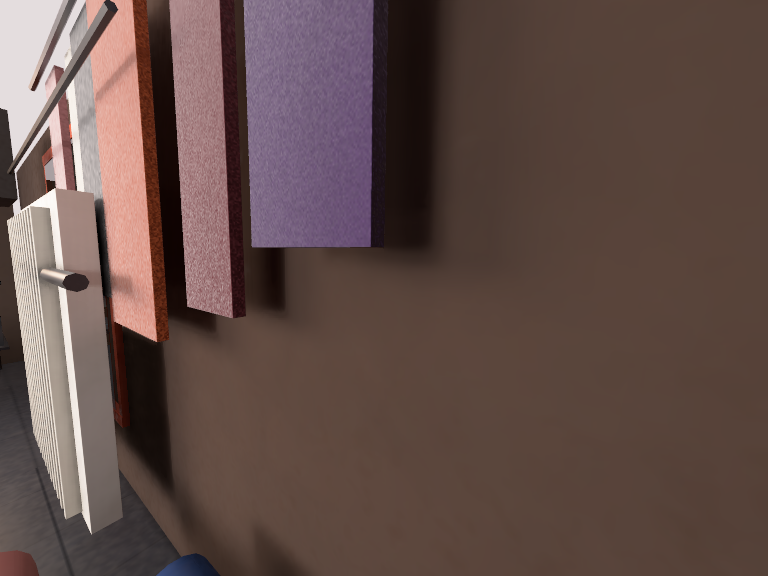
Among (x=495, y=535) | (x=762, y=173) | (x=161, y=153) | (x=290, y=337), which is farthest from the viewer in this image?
(x=161, y=153)

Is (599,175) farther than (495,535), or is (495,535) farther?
(495,535)

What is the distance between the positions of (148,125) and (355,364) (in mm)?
1096

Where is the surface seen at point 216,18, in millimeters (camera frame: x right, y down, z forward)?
(-434, -698, 757)

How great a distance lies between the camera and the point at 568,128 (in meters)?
0.495

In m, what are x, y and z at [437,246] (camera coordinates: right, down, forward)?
(0.119, -0.092, 0.650)

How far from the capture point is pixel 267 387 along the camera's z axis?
1084mm

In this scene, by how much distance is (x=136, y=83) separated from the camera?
998 millimetres

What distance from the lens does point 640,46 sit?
1.432 ft

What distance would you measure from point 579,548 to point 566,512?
2.51 inches

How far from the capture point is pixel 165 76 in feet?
4.464

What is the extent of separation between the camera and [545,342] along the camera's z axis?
0.542 m

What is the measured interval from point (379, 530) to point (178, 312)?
4.460 feet

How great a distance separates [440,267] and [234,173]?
0.623m

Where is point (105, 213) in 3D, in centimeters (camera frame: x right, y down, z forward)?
(-127.2, -34.0, 133.5)

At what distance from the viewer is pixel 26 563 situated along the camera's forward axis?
3.718 feet

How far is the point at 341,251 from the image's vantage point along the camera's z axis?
0.816 metres

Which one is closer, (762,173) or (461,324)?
(762,173)

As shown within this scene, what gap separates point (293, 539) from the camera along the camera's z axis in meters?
1.068

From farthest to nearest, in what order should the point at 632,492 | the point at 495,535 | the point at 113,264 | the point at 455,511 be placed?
the point at 113,264 → the point at 455,511 → the point at 495,535 → the point at 632,492

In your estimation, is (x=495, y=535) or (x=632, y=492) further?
(x=495, y=535)

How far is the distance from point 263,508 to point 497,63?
5.269 feet

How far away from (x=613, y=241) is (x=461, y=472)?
562 mm
